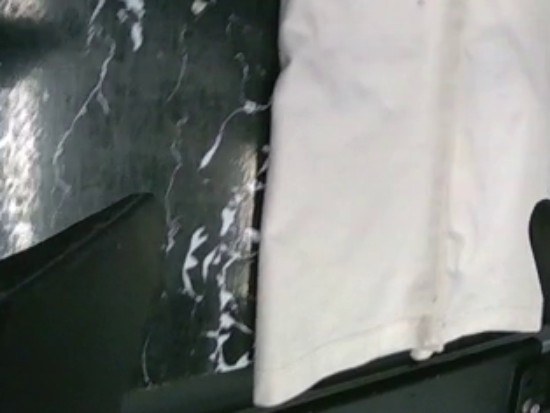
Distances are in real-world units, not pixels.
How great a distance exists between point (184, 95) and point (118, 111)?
0.032 metres

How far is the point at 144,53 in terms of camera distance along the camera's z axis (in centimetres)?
31.6

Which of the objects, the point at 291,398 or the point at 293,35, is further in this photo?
the point at 291,398

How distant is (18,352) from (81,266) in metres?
0.020

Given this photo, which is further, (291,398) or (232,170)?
(291,398)

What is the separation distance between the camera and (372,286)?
423 mm

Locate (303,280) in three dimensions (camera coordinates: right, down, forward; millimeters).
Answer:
(17, 41, 393)

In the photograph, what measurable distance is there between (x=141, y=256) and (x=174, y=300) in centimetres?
22.8

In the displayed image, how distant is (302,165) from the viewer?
370 millimetres

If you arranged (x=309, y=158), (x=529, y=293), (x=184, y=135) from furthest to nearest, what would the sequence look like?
(x=529, y=293), (x=309, y=158), (x=184, y=135)

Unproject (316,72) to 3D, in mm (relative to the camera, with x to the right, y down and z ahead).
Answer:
(22, -71, 359)

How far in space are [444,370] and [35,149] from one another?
0.324 meters

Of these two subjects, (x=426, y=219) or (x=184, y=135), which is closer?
(x=184, y=135)

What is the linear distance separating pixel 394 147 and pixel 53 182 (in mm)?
192

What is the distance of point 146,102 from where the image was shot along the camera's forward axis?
323 mm

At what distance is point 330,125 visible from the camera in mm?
372

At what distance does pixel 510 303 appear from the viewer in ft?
1.607

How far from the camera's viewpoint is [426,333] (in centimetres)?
45.0

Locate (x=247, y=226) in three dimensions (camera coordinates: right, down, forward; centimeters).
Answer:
(-1.4, 1.0, 37.3)

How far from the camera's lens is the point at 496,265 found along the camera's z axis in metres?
0.473

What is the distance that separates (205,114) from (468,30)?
0.180 metres

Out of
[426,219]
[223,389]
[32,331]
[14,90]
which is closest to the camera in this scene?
[32,331]

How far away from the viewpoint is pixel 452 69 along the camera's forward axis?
16.19 inches
